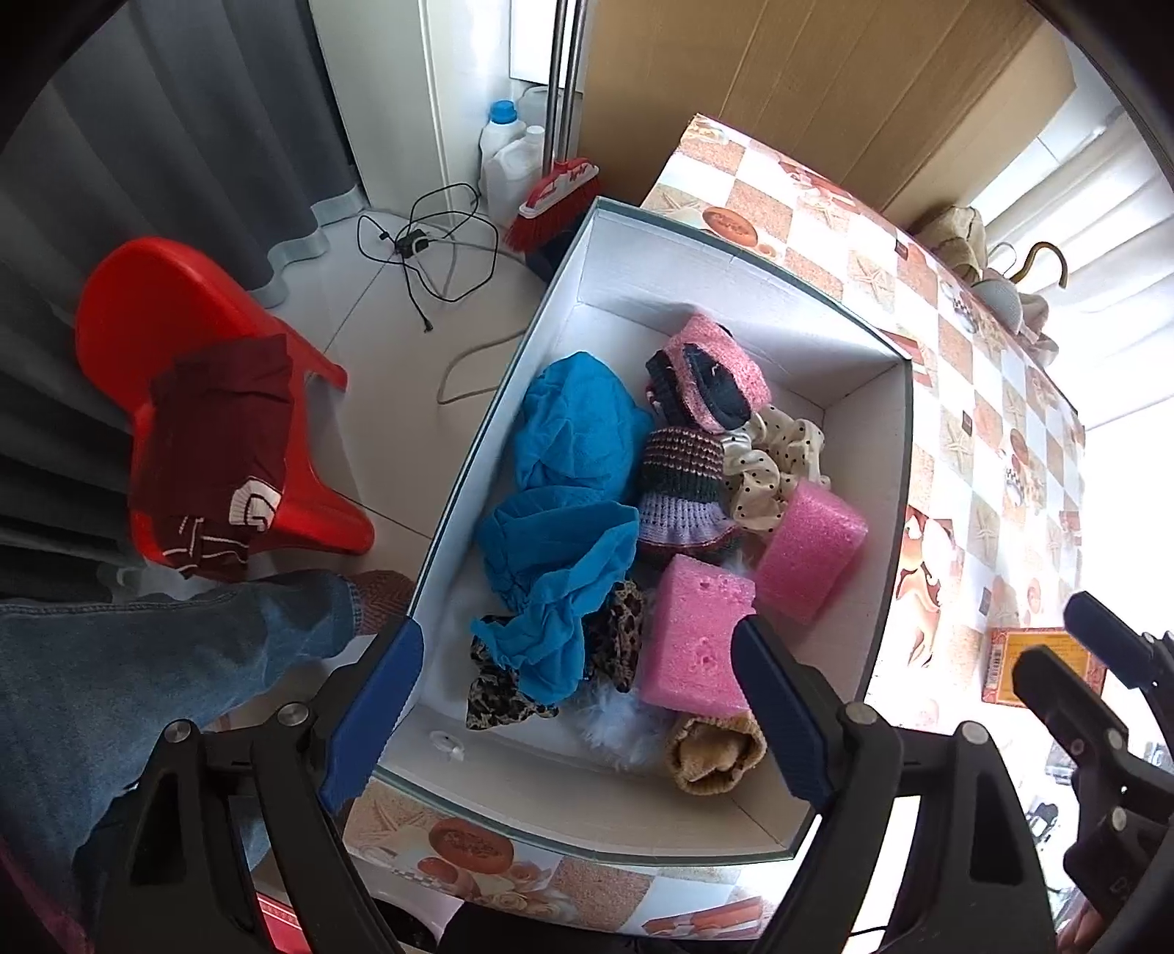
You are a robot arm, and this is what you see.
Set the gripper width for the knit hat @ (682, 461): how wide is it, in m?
About 0.043 metres across.
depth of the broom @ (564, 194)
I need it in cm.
Depth: 74.5 centimetres.
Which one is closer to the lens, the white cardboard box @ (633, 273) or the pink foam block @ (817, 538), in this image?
That would be the pink foam block.
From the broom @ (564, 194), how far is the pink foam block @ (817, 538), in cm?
About 83.7 centimetres, straight-line.
